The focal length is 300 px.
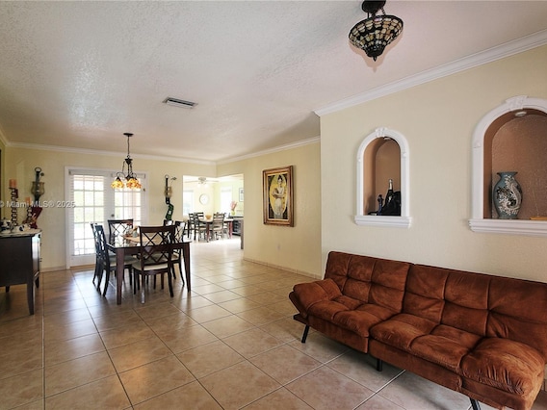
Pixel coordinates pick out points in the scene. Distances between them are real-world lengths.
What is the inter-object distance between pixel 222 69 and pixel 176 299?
3.03 metres

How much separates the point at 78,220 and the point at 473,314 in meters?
6.72

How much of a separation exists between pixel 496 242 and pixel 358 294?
117 centimetres

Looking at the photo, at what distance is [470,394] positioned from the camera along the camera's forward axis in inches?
70.4

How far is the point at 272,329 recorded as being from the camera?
3.11m

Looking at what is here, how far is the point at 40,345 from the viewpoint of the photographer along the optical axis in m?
2.69

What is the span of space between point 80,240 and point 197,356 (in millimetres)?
4901

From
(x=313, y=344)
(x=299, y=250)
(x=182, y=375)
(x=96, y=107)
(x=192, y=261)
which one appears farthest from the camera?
(x=192, y=261)

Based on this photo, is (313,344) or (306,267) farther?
(306,267)

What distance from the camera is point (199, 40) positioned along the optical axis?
208cm

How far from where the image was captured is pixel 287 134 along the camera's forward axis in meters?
4.90

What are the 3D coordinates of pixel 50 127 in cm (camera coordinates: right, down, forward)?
(-336, -117, 429)

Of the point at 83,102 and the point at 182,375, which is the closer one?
the point at 182,375

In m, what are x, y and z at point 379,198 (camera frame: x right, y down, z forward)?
(1.13, -0.07, 3.21)

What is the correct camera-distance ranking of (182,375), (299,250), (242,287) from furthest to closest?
(299,250)
(242,287)
(182,375)

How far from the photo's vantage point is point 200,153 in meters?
6.63

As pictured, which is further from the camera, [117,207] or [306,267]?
[117,207]

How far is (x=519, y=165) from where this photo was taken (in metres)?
2.47

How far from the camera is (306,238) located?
17.9 ft

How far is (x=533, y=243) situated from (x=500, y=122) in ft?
3.19

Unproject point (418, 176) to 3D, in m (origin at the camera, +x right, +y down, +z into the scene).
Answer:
(1.34, -0.26, 2.80)

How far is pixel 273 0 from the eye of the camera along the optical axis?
1695mm

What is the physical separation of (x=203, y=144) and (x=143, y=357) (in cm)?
404
